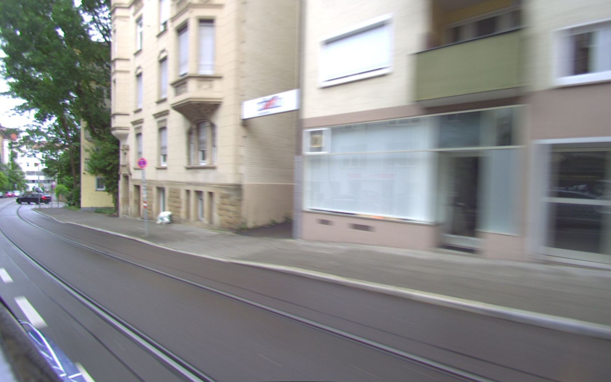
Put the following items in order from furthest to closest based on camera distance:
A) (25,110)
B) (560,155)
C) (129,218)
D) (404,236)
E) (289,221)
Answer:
1. (25,110)
2. (129,218)
3. (289,221)
4. (404,236)
5. (560,155)

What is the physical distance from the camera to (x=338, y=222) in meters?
9.01

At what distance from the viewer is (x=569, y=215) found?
5.93m

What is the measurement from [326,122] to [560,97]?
207 inches

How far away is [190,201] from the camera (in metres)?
15.0

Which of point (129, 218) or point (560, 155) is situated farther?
point (129, 218)

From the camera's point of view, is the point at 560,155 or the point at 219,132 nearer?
the point at 560,155

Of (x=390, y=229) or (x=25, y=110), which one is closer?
(x=390, y=229)

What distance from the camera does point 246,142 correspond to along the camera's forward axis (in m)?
12.7

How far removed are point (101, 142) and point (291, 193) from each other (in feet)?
68.0

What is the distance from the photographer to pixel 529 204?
610cm

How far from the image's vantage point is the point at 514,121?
8036 mm

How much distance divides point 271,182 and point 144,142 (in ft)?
33.4

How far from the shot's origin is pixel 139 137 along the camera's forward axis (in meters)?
20.5

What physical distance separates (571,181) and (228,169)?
10390 mm

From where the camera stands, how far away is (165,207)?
16912 mm

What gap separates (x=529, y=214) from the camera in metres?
6.09

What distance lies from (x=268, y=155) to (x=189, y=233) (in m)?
4.50

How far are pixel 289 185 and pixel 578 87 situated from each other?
10.5 meters

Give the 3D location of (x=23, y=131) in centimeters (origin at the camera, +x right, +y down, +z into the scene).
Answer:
(-2931, -597, 3353)

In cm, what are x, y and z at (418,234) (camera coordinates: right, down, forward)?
(279, 102, 751)

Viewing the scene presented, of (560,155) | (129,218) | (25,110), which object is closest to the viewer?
(560,155)

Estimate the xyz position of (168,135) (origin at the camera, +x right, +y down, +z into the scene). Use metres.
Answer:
(-6.96, -2.78, 16.72)
